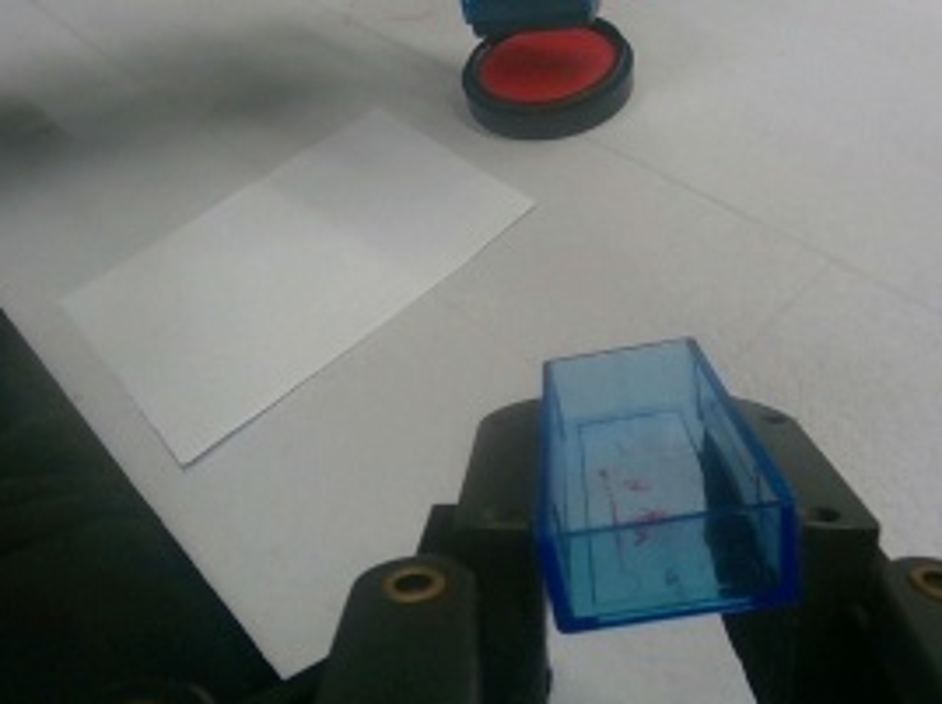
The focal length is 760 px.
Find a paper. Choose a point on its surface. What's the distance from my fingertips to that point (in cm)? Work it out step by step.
Where the fingertips would meet: pixel (622, 463), depth ≈ 11.2 cm
Paper: pixel (225, 313), depth ≈ 26.2 cm
Forward = object depth − fingertip depth = 26.2 − 11.2 = 15.0 cm
Right of the fingertips ≈ -12.5 cm
Down from the fingertips ≈ -4.3 cm
Total distance = √(forward² + right² + down²) = √(15.0² + (-12.5)² + (-4.3)²) = 20.0 cm
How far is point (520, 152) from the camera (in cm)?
29.3
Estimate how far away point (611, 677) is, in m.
0.178
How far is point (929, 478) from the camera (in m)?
0.196
